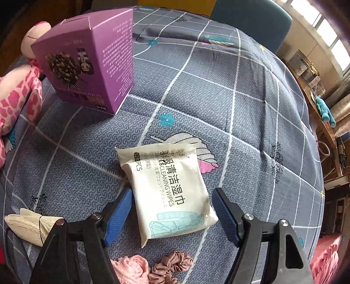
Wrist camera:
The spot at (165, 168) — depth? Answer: Its depth is about 127 millimeters.
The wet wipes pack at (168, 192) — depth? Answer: Its depth is about 116 millimeters.
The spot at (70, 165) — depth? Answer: Its depth is about 123 millimeters.
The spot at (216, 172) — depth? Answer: Its depth is about 153 millimeters.
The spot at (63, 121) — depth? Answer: Its depth is about 135 millimeters.
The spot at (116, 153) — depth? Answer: Its depth is about 139 millimeters.
